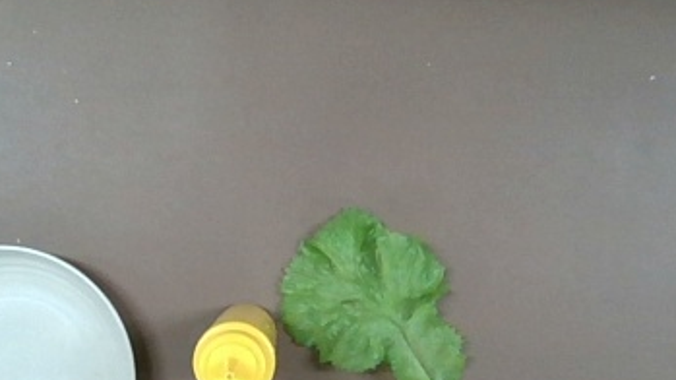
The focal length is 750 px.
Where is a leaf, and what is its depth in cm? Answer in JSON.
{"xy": [363, 289], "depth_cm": 56.0}
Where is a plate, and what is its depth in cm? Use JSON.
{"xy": [6, 373], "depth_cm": 57.5}
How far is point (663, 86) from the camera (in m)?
0.557
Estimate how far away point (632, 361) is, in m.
0.571
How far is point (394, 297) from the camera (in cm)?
55.6
